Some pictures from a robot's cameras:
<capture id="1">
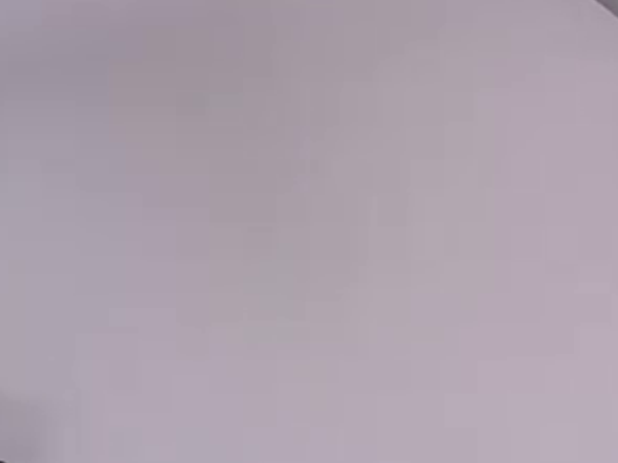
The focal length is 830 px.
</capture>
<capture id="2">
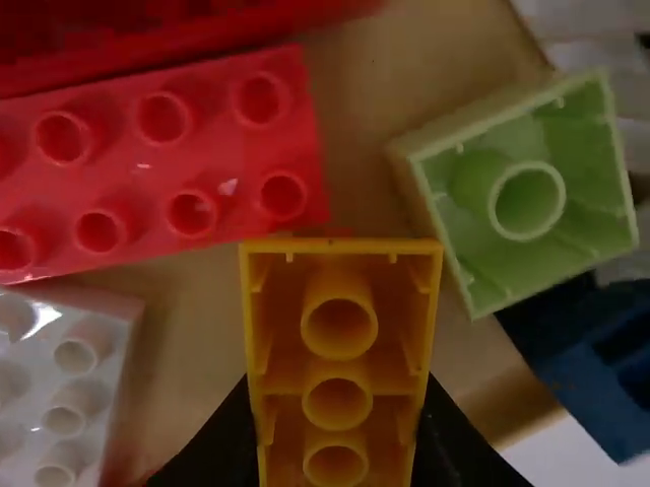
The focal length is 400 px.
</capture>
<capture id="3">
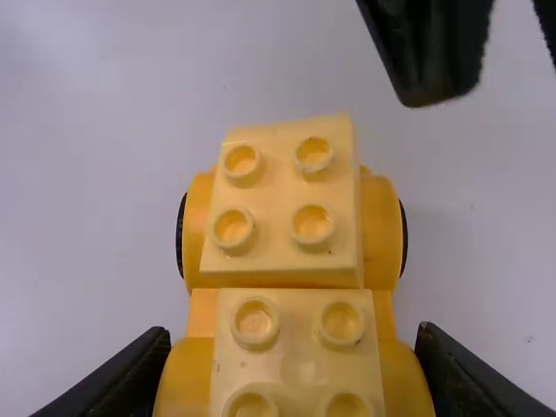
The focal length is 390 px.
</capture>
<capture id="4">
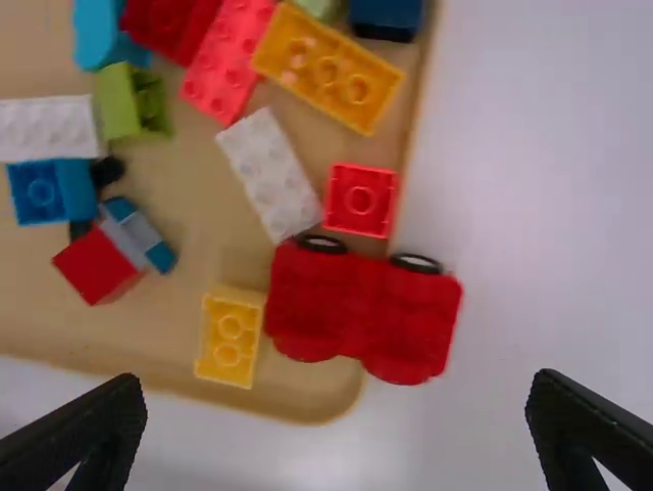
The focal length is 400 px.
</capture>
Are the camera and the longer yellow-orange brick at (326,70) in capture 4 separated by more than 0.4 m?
No
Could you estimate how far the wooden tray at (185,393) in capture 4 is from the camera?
Around 0.24 m
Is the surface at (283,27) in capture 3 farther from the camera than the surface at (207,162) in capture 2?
Yes
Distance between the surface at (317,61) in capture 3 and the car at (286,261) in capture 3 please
Around 0.13 m
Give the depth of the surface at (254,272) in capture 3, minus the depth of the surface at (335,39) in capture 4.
-0.10 m
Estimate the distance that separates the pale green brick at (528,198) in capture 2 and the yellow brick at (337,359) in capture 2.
Around 0.05 m
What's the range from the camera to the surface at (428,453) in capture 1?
Around 0.29 m
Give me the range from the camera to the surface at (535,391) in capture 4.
Around 0.09 m
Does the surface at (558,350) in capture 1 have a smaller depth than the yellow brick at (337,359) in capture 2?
No
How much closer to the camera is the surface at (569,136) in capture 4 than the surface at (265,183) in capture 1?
0.18 m
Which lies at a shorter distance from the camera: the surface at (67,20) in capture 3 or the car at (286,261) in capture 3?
The car at (286,261) in capture 3
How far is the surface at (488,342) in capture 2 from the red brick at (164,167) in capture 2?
Around 0.08 m
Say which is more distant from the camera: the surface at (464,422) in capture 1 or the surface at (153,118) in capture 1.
The surface at (153,118) in capture 1
